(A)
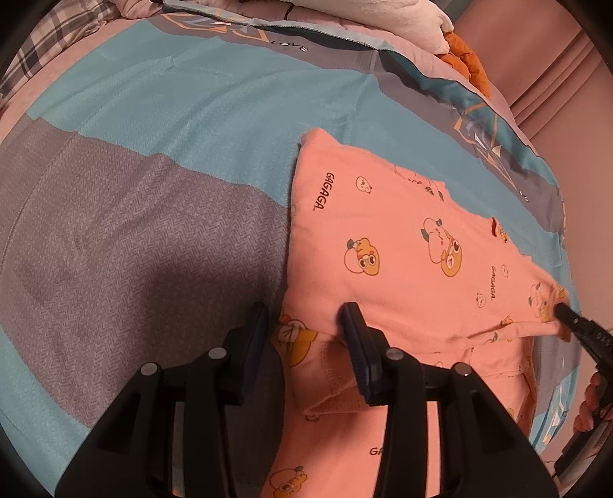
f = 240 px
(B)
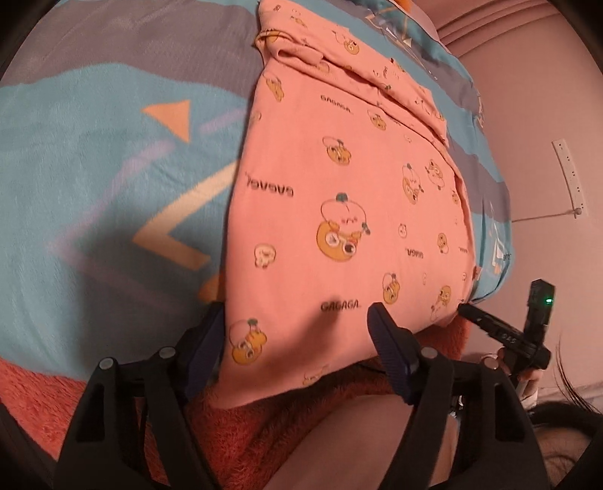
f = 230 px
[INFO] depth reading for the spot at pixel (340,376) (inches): 9
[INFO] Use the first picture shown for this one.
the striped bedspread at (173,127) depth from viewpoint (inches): 5
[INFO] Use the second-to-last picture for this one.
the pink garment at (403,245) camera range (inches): 6
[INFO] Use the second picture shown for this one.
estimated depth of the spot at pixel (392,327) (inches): 4
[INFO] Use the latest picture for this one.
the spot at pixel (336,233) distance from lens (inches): 6
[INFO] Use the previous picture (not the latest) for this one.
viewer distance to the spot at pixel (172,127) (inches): 5
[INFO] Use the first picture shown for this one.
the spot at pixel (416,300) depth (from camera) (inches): 5
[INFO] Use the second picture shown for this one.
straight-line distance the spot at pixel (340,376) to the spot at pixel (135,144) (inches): 11
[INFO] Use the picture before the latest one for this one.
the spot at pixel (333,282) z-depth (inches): 5
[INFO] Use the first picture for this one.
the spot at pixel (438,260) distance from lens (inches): 6
